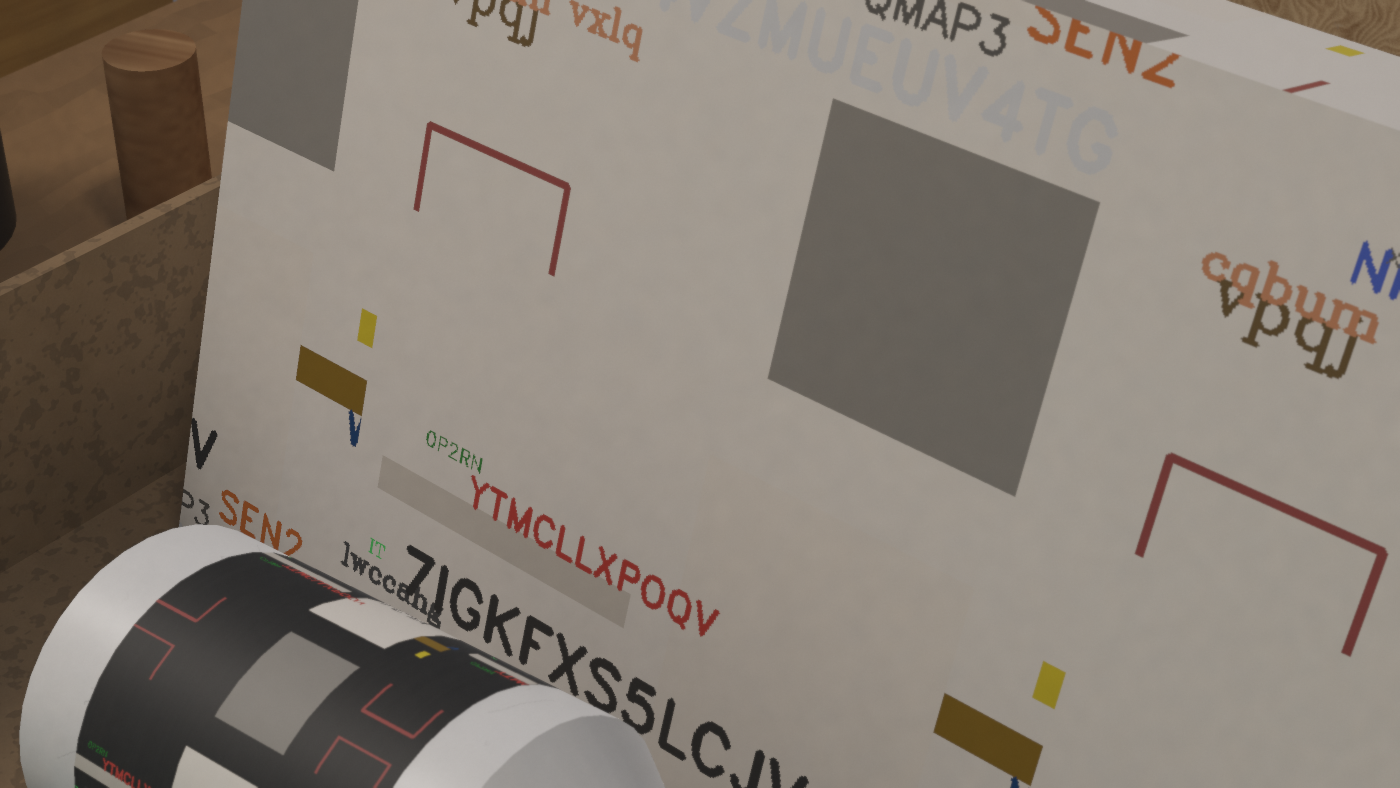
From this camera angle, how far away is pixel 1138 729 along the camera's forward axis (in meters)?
0.360

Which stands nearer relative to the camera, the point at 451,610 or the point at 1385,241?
the point at 1385,241

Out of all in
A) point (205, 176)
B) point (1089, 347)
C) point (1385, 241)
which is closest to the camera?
point (1385, 241)

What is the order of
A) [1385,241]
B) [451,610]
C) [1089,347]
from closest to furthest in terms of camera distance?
[1385,241], [1089,347], [451,610]

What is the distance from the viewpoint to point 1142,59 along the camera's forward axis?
335 millimetres

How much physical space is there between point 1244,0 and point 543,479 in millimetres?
450

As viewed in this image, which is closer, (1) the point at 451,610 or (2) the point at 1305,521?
(2) the point at 1305,521

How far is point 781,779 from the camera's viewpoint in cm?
40.8

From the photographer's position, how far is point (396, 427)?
1.479 ft

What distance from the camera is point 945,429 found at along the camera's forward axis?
1.215 feet

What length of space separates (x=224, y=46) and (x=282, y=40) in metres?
0.309

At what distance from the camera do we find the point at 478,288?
0.429 m

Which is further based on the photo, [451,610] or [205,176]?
[205,176]

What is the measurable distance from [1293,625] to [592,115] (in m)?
0.157

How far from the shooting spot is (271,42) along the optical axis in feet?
1.475

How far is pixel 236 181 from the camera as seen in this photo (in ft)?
1.525

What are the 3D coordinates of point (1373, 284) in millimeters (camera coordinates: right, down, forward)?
(100, -16, 320)

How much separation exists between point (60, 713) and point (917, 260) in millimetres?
163

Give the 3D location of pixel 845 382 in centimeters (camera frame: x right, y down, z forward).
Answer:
(2.6, -0.2, 38.1)

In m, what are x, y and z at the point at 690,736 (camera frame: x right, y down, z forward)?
(-0.002, 0.066, 0.419)

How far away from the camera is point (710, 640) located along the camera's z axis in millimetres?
411

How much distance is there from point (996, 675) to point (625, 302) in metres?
0.098

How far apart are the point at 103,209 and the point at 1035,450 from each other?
15.09 inches
